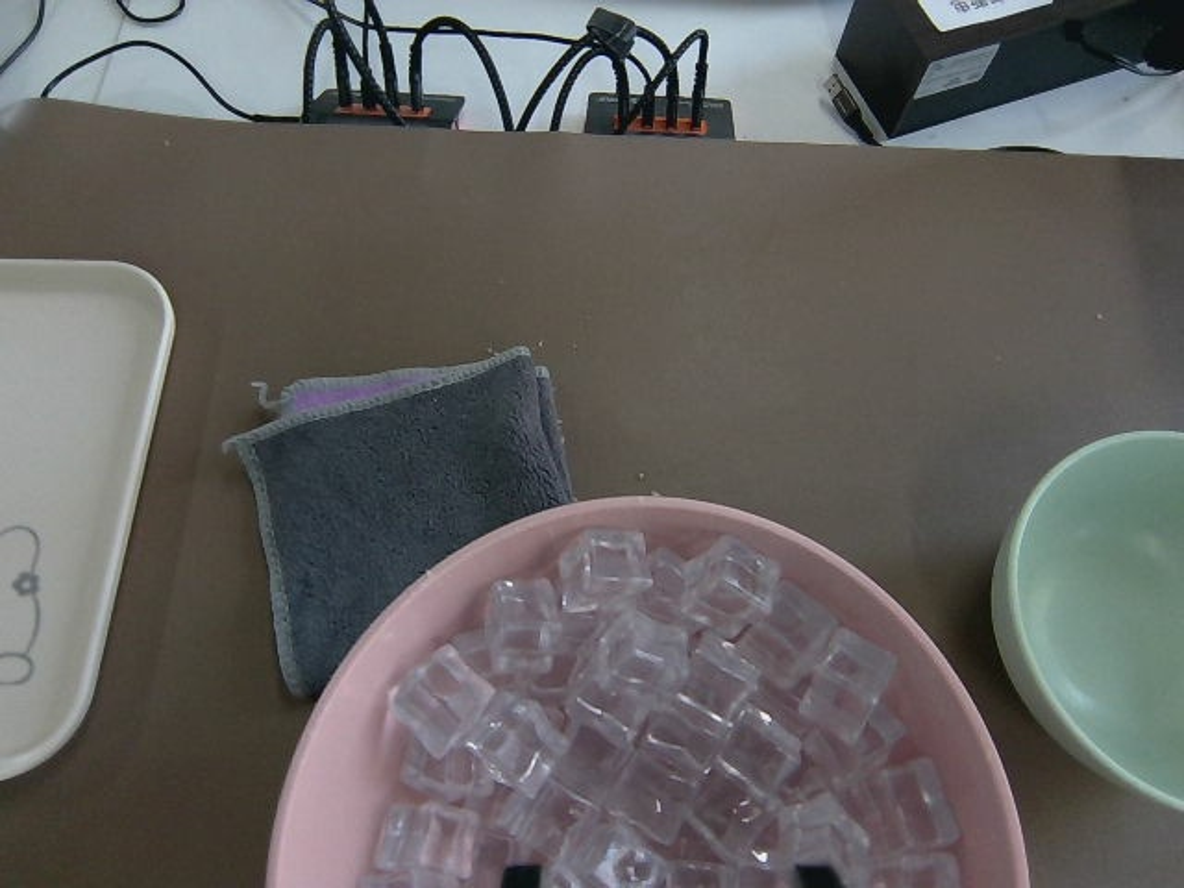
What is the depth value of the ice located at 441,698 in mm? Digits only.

278

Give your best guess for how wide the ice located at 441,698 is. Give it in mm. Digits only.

26

